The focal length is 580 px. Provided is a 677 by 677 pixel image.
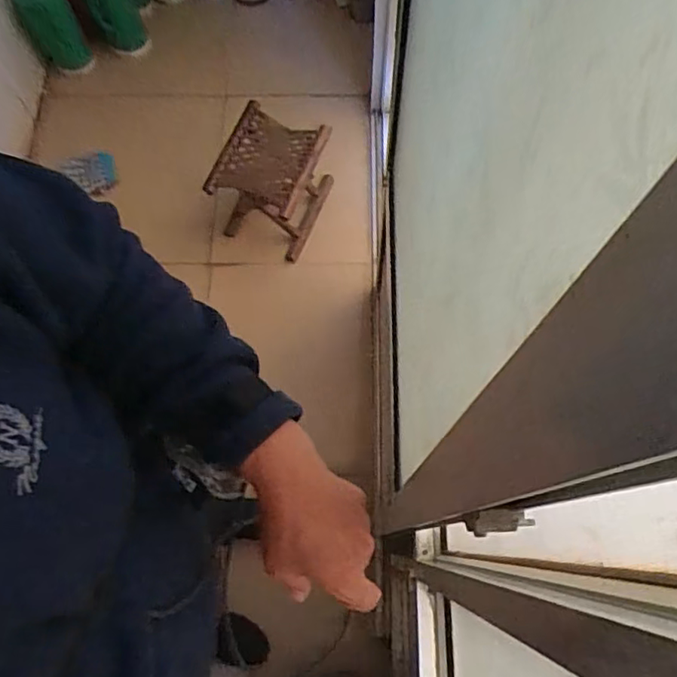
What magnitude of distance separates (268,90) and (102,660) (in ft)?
5.924

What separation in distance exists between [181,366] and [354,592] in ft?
0.676

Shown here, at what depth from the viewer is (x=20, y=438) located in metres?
0.270

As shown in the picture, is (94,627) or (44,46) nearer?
(94,627)

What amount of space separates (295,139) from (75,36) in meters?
1.009

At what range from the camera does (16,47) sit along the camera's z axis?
1.668 metres

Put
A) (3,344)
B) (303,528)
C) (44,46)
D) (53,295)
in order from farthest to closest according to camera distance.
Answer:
1. (44,46)
2. (303,528)
3. (53,295)
4. (3,344)

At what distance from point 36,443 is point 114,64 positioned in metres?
2.054

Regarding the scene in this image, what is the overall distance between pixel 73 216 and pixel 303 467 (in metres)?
0.232

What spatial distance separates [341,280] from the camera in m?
1.611

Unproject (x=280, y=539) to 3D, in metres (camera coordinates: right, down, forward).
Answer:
(-0.041, 0.144, 0.418)

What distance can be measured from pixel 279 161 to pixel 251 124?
11.9 centimetres

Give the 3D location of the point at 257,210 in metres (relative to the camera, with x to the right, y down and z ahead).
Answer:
(-0.220, -0.346, 1.580)

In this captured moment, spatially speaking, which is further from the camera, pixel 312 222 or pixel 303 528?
pixel 312 222

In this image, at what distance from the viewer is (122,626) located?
36.2cm

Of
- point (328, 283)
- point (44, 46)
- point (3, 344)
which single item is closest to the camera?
point (3, 344)

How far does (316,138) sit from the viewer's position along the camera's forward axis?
1422 mm

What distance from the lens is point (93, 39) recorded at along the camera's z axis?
1891 mm

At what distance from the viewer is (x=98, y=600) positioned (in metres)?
0.343

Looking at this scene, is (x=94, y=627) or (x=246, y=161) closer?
(x=94, y=627)

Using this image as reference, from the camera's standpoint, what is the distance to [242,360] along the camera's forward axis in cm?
44.0

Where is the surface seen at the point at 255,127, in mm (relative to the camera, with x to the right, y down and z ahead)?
(-205, -524, 1449)

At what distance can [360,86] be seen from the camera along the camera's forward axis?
1.738 metres
